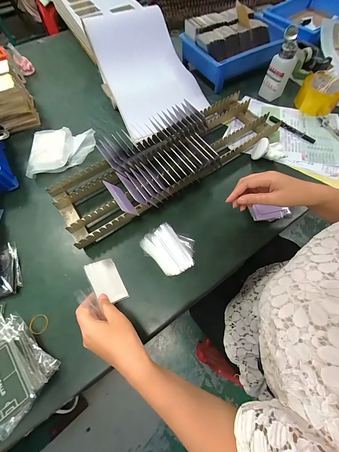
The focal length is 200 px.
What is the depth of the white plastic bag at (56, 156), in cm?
50.6
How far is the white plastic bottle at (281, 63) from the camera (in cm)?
54.8
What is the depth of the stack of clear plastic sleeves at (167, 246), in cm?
40.8
